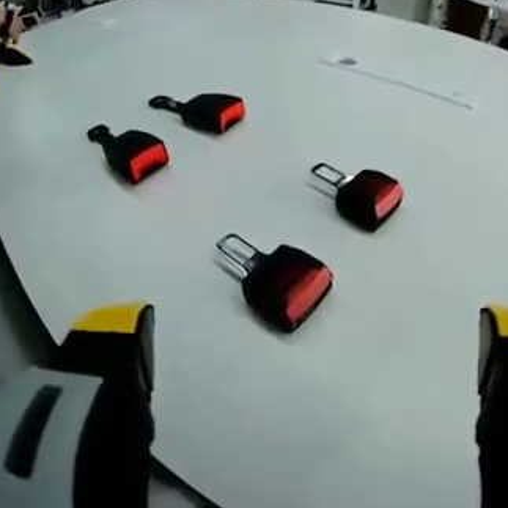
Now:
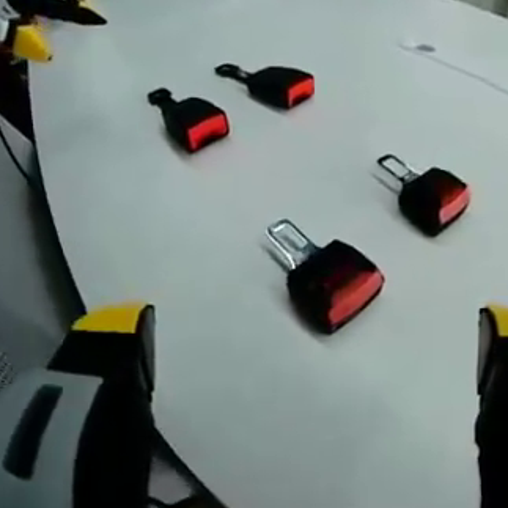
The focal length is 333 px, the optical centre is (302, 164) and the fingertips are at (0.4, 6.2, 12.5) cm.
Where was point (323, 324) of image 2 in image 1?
[282, 323]
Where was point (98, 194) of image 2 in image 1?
[50, 232]
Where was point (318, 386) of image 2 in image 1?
[288, 381]
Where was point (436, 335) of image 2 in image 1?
[391, 321]
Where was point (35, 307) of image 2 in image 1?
[0, 349]
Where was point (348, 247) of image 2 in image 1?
[295, 250]
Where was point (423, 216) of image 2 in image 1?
[361, 215]
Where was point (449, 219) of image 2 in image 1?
[385, 214]
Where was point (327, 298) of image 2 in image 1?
[282, 298]
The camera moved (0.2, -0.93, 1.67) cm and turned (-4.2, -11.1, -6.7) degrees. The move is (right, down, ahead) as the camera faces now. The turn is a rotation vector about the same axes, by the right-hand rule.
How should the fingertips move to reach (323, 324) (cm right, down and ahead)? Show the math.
In image 1: (282, 323)
Lens distortion: noticeable, but triangulation still works here
Without the rotation = (282, 323) rotated by (4.2, 11.1, 6.7) degrees = (330, 295)
Shift in y = 295 - 324 = -29 px
Pixels from centre = 295 - 164 = 131 px
Depth = (focal length · move down - pixels from centre · move ahead) / shift = (333 · (-0.93) - 131 · 1.67) / (-29) = (-309.69 - 218.77) / (-29) = -528.46 / (-29) = 18.2 cm
Right of the camera ≈ 1.2 cm
Down from the camera ≈ 9.5 cm
From the fingertips = (right, down, depth) - fingertips = (1.2, 9.5, 18.2) - (0.4, 6.2, 12.5) = (0.8, 3.3, 5.7) cm
Would closing now pinch that exact spot? no
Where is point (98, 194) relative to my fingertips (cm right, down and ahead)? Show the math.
In image 1: (50, 232)
Lens distortion: too large to triangulate
Depth by eye ≈ 27.1 cm
Right of the camera ≈ -19.3 cm
Down from the camera ≈ 2.8 cm
From the fingertips = (right, down, depth) - fingertips = (-19.3, 2.8, 27.1) - (0.4, 6.2, 12.5) = (-19.7, -3.4, 14.6) cm
Would closing now pinch that exact spot? no
